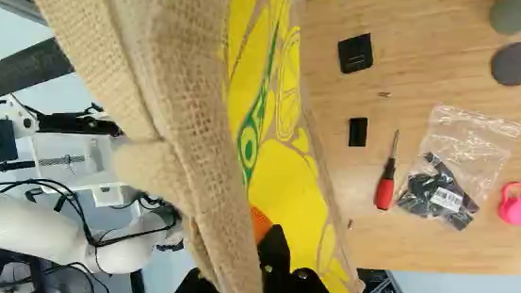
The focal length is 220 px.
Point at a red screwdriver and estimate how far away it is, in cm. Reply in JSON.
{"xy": [385, 188], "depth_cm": 48.4}
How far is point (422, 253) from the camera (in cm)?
50.7
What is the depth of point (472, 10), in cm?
40.8
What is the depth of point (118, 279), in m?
1.710
